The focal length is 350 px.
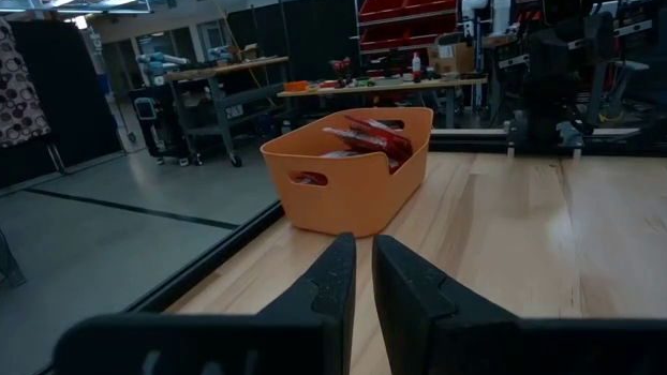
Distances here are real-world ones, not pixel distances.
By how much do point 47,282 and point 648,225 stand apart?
286.1 cm

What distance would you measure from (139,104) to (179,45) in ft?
4.809

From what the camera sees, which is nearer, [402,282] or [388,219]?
[402,282]

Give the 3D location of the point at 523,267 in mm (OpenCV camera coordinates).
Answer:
(208, 87, 375)

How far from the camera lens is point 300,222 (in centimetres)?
50.4

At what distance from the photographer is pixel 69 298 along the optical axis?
78.05 inches

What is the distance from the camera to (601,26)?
431 millimetres

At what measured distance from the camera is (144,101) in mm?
4265

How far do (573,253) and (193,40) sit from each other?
19.347ft

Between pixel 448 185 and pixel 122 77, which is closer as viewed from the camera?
pixel 448 185

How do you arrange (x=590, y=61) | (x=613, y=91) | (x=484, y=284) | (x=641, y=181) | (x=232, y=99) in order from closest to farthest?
1. (x=484, y=284)
2. (x=590, y=61)
3. (x=641, y=181)
4. (x=613, y=91)
5. (x=232, y=99)

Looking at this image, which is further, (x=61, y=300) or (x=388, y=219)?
(x=61, y=300)

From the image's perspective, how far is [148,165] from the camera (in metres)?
4.597

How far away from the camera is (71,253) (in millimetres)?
2500

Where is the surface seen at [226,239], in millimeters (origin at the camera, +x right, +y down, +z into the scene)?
(-147, 72, 478)

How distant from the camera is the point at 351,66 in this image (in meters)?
3.645

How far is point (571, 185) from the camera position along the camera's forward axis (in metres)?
0.540

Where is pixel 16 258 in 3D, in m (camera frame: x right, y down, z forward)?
(-2.318, 0.522, 2.527)

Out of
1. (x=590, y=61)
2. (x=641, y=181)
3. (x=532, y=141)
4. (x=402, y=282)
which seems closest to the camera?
(x=402, y=282)

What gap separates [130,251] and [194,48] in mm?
3914

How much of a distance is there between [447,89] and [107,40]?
514.9 centimetres

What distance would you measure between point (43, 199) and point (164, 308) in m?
4.525

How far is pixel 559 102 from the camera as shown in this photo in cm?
62.5
